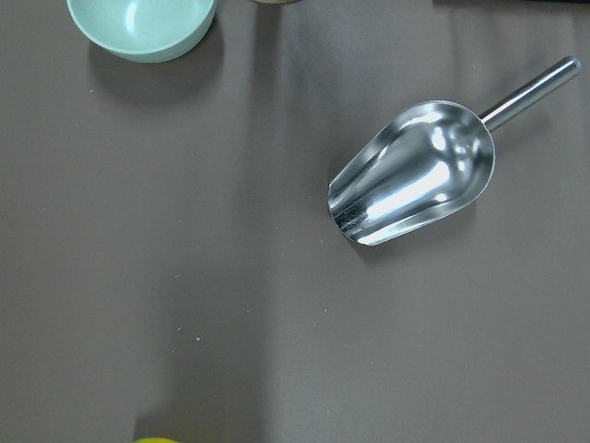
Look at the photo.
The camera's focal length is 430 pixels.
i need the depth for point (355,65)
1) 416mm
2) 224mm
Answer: 1
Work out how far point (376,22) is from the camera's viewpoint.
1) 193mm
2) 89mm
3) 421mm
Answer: 3
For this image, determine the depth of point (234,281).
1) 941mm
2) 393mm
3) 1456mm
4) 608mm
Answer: 2
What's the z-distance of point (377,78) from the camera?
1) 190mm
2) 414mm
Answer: 2
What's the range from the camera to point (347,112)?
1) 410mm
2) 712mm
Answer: 1
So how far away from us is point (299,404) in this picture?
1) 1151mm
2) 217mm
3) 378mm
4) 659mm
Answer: 3
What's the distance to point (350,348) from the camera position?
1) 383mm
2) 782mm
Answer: 1
